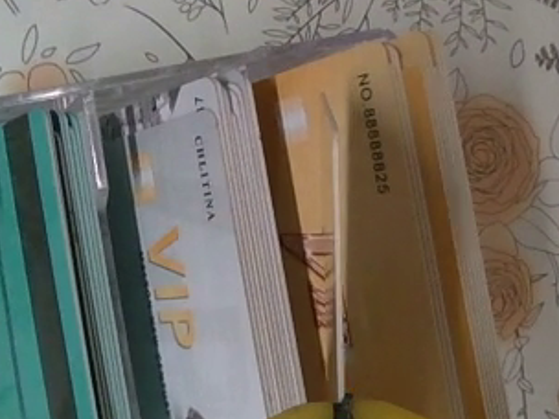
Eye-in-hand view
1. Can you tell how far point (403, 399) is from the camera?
about 14.7 cm
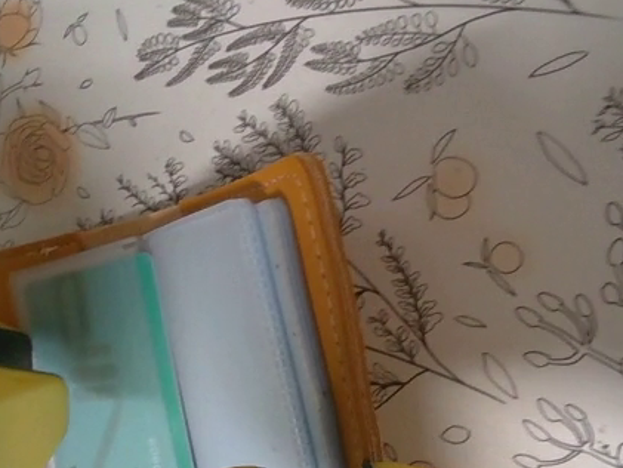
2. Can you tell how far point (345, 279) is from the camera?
about 13.4 cm
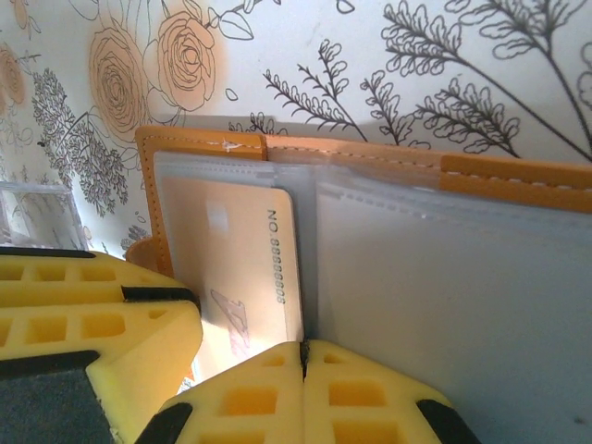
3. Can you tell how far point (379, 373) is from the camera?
about 7.3 cm
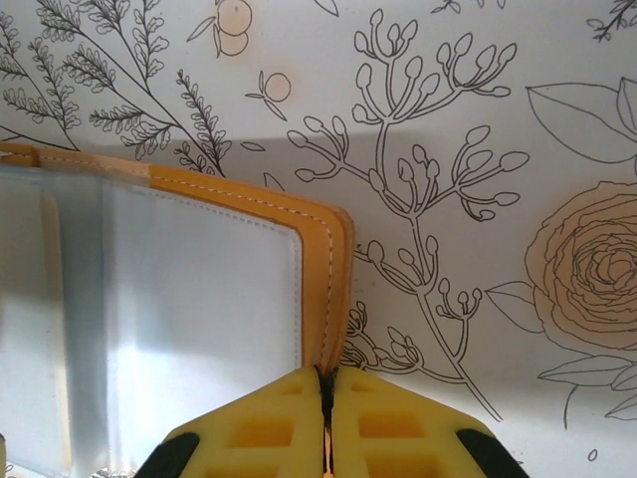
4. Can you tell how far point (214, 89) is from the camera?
about 10.0 cm
